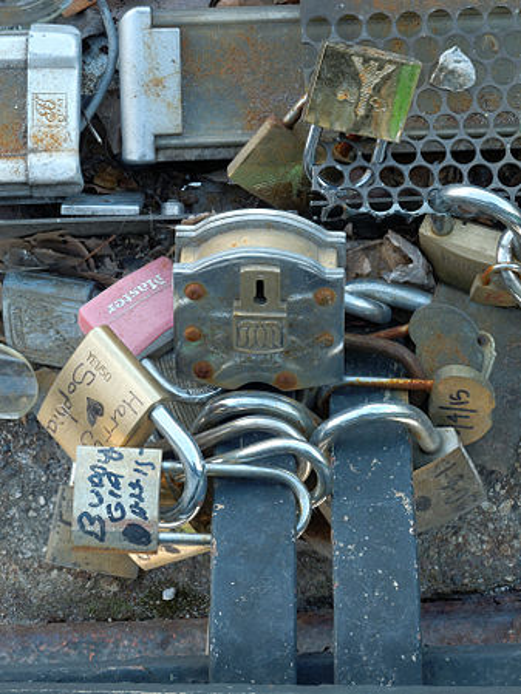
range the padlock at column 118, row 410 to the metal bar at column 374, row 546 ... 5.8 inches
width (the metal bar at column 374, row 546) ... 1.6 inches
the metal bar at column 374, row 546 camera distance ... 34.1 inches
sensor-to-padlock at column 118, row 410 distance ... 34.8 inches
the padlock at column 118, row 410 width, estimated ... 2.3 inches
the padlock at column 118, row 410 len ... 3.8 inches
